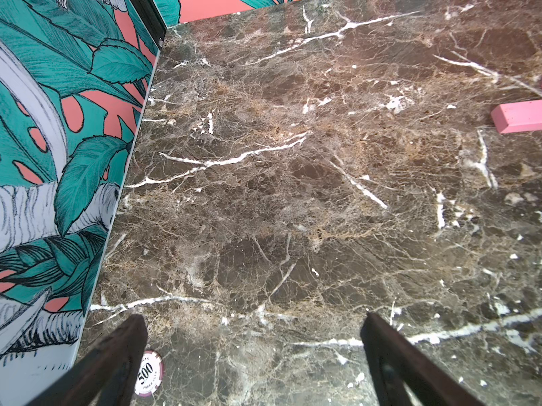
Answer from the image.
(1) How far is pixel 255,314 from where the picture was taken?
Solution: 25.5 centimeters
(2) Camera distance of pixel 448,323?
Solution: 23.3 centimeters
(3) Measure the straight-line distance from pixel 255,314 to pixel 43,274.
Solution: 26.9 centimeters
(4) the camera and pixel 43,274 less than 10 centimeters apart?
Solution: No
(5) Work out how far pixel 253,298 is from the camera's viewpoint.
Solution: 26.0 centimeters
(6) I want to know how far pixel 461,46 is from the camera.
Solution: 33.5 centimeters
